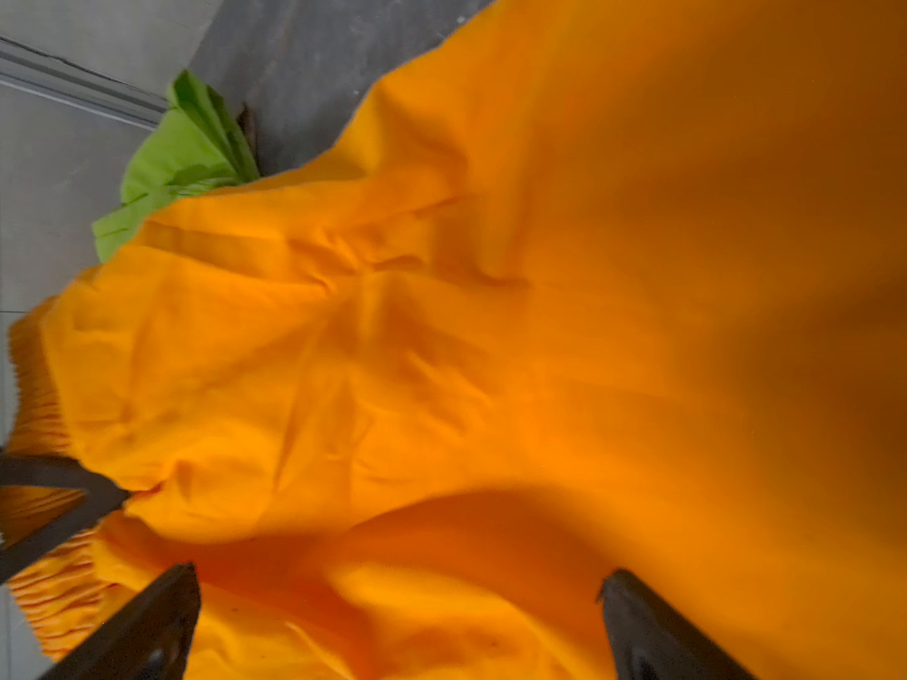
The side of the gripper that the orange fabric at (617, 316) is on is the right.
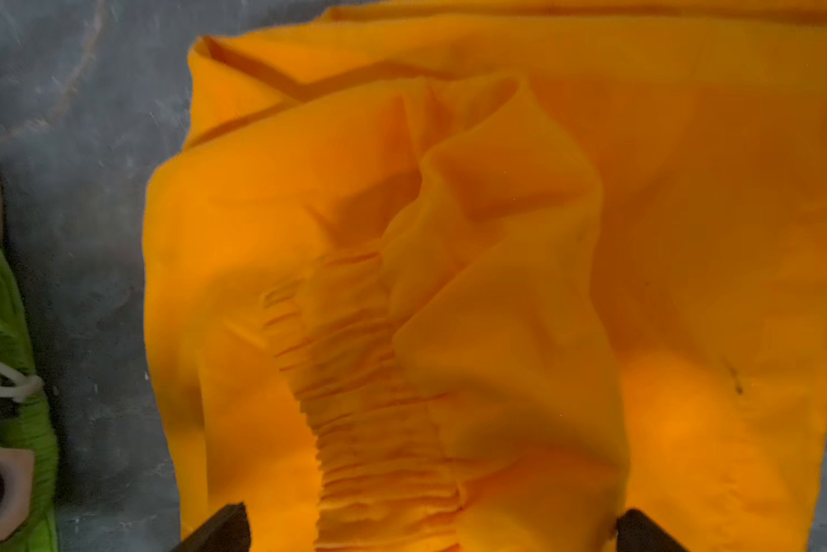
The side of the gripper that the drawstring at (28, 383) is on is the left.
